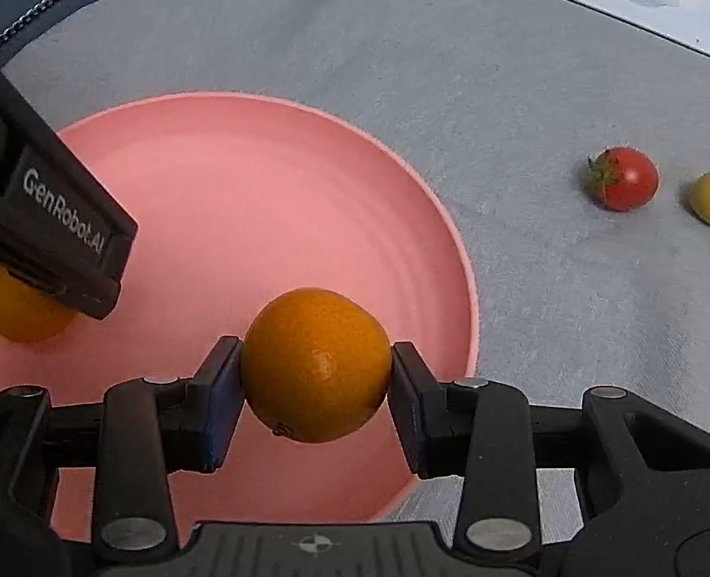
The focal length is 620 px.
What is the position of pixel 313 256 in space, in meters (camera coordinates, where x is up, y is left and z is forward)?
(0.012, 0.016, 0.237)

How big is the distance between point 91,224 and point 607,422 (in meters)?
0.100

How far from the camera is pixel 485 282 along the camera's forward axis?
0.248 meters

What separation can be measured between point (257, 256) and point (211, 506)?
0.097 m

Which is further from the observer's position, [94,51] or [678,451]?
[94,51]

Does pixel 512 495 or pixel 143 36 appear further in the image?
pixel 143 36

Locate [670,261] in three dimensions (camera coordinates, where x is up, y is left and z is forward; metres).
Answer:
(0.008, -0.144, 0.257)

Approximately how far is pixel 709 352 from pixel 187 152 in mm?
239

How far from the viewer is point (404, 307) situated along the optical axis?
0.735ft

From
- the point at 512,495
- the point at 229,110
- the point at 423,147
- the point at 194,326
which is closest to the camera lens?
the point at 512,495

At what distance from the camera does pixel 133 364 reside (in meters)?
0.210

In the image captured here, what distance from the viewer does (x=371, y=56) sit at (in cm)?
31.8

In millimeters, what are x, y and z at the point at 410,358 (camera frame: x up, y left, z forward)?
(-15, -12, 132)

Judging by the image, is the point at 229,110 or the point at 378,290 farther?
the point at 229,110

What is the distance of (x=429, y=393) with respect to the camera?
4.35 inches

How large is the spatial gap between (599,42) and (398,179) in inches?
7.93

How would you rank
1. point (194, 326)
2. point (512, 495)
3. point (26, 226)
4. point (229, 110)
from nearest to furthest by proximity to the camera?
point (512, 495) < point (26, 226) < point (194, 326) < point (229, 110)

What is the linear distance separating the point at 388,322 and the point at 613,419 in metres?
0.139

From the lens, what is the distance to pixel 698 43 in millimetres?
352

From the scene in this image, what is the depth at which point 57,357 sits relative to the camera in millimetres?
208

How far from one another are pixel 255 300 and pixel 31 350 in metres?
0.088

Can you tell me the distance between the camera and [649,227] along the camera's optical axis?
26.8 centimetres

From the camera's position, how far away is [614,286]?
24.9 cm
